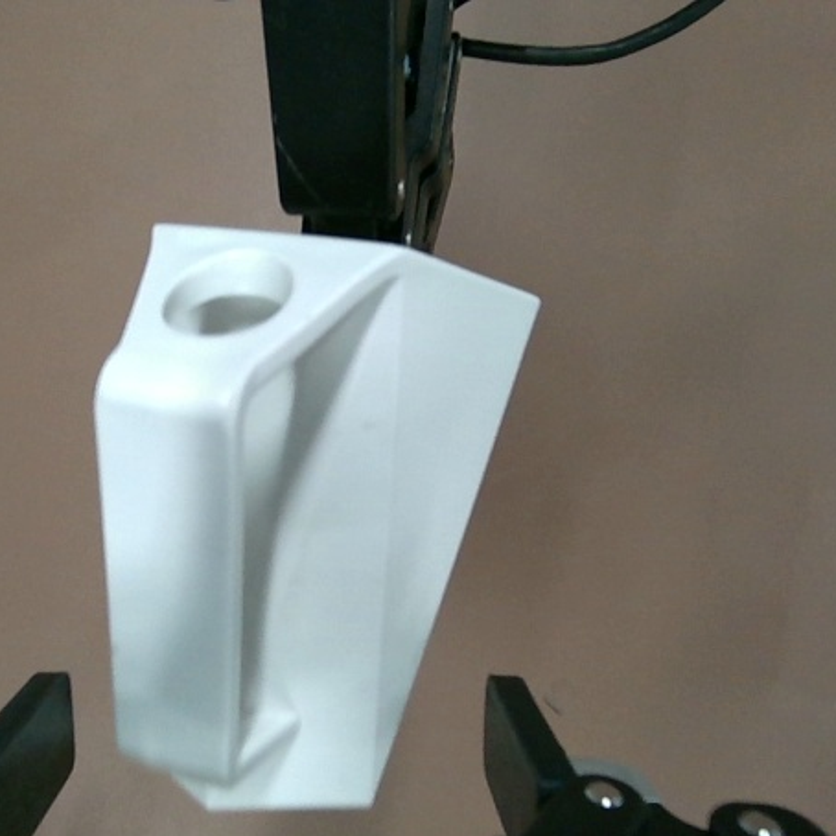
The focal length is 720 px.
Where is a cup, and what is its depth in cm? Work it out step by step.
Location: (299, 534)
Edges: (174, 778), (353, 242)
Size in the image = √((353 − 174)² + (778 − 242)²) = 565 px
Actual size ≈ 14.2 cm
Distance from the camera = focal length × actual size ÷ size in the image = 720 × 14.2 ÷ 565 = 18.1 cm
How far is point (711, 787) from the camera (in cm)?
57.2
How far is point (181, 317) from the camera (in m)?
0.17
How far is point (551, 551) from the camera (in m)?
0.59
